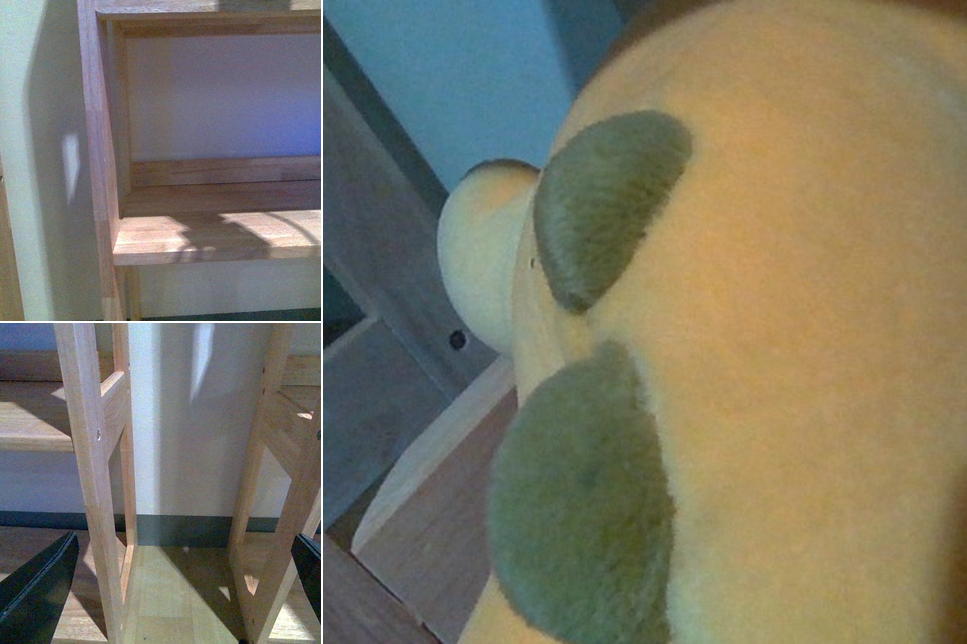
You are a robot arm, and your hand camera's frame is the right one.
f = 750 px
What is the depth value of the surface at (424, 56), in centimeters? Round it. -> Approx. 44 centimeters.
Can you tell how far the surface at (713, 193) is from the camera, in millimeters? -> Approx. 69 millimeters.
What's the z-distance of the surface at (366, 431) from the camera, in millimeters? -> Approx. 450 millimeters.
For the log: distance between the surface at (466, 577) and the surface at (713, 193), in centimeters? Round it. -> Approx. 14 centimeters.
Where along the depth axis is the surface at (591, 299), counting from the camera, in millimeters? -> Approx. 69 millimeters.
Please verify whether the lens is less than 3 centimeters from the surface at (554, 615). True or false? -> False.
